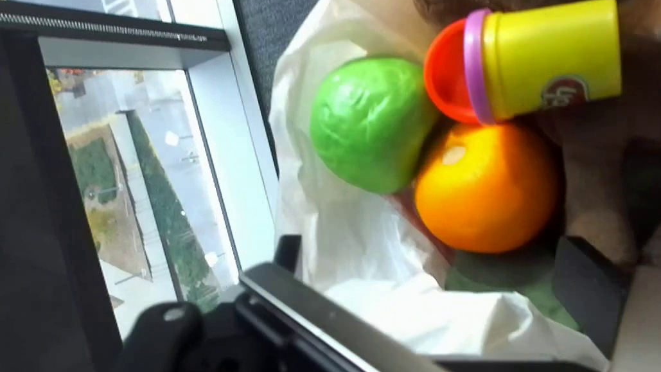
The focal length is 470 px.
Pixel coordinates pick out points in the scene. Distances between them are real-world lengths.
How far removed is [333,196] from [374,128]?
6.2cm

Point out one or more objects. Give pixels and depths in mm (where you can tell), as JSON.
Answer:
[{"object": "window", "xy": [141, 176]}, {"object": "orange", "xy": [487, 189], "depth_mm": 233}, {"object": "yellow tub", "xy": [555, 58], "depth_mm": 185}, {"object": "green round fruit", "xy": [370, 125], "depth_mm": 251}]

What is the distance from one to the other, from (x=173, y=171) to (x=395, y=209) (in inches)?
48.13

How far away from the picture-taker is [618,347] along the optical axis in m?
0.087

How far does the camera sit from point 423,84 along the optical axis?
0.249m

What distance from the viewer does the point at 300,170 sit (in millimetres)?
290

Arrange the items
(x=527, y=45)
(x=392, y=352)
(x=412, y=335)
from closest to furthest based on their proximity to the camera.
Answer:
(x=392, y=352)
(x=527, y=45)
(x=412, y=335)

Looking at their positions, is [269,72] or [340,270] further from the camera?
[269,72]

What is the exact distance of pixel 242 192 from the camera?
53.75 inches

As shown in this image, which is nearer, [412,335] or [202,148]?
[412,335]

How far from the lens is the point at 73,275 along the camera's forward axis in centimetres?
80.7

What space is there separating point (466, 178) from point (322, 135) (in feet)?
0.282

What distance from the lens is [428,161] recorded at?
26.2 centimetres

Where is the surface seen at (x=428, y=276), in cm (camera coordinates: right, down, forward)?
(5.6, 5.2, 26.7)

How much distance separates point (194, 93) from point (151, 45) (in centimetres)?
30.7

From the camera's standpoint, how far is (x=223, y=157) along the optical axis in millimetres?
1368

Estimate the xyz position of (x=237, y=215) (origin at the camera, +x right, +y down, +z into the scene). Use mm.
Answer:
(-273, 87, 1391)

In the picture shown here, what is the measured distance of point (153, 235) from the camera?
1.353m
